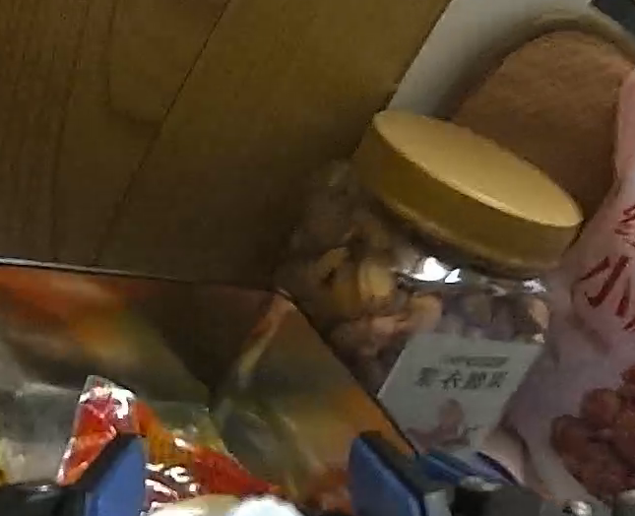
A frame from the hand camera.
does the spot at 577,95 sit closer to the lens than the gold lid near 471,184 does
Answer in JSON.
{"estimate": false}
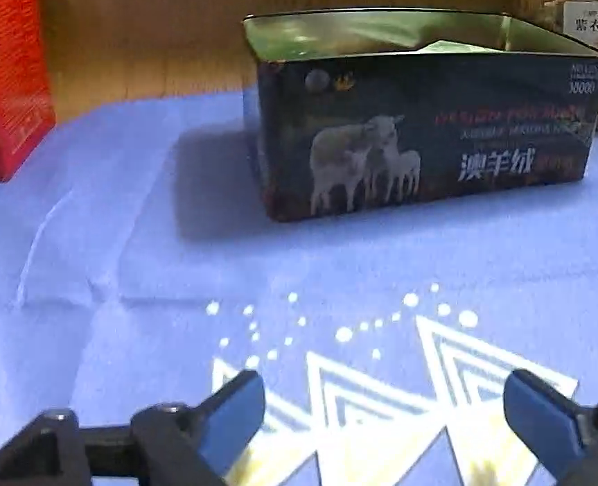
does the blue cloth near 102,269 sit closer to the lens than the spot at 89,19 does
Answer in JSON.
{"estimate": true}
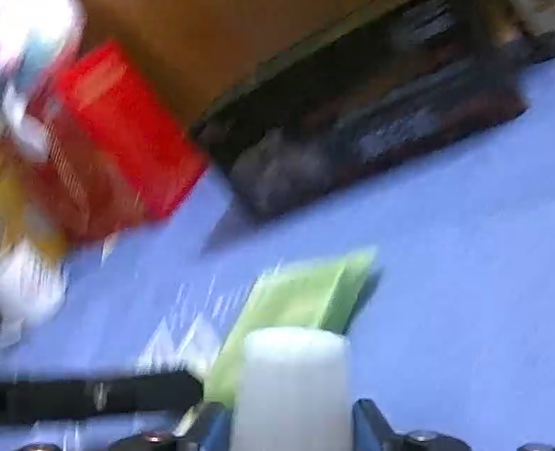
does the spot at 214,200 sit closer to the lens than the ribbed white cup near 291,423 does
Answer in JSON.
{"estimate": false}
